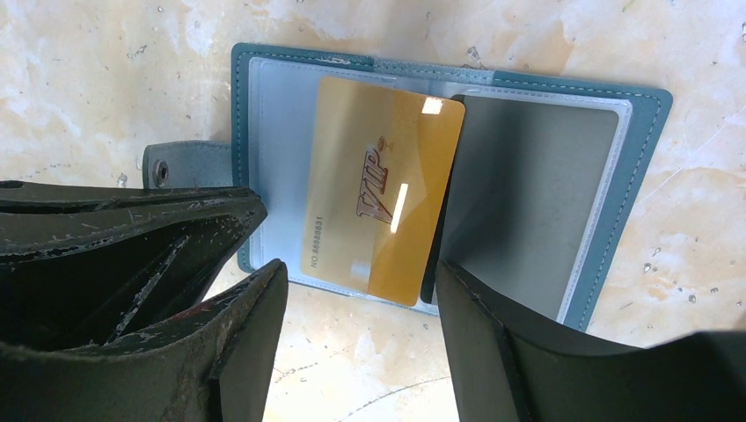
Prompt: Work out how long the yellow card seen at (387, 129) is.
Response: 81mm

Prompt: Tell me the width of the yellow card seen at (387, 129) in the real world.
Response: 53mm

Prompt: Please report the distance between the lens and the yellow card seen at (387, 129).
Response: 137mm

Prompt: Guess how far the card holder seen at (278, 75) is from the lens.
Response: 150mm

